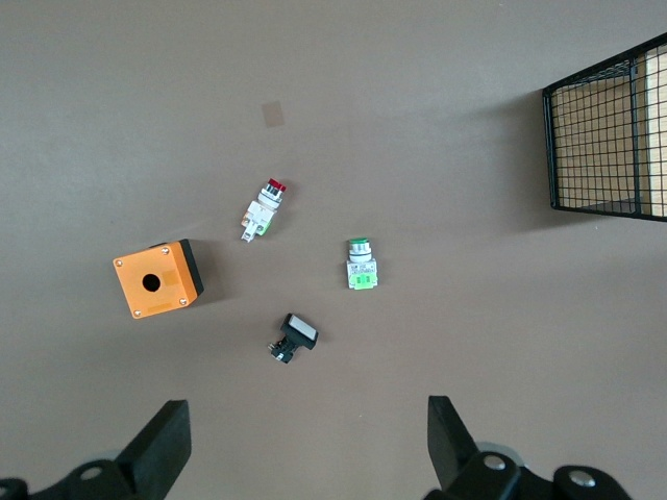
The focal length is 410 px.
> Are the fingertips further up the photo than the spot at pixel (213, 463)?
Yes.
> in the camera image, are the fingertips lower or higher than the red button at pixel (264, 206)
In the camera image, the fingertips appear lower than the red button at pixel (264, 206).
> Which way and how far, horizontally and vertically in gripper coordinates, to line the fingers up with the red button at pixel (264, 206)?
Go 8cm to the left and 9cm up.
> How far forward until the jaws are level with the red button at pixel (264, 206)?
34cm more.
